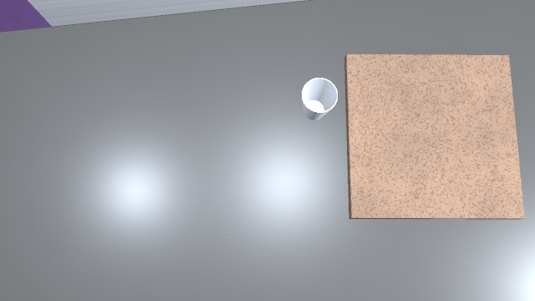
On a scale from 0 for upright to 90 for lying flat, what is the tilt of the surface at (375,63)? 90 degrees
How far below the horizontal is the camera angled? 79 degrees
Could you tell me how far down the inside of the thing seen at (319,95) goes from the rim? 3 inches
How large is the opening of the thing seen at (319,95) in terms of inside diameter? 2 inches
